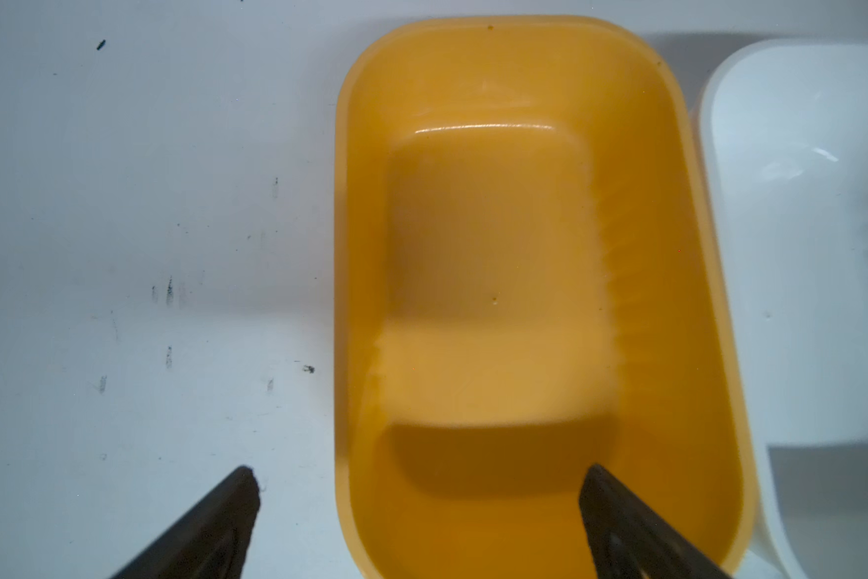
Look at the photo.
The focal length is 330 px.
[INFO] Euclidean distance to the yellow tub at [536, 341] from fingertips (m): 0.129
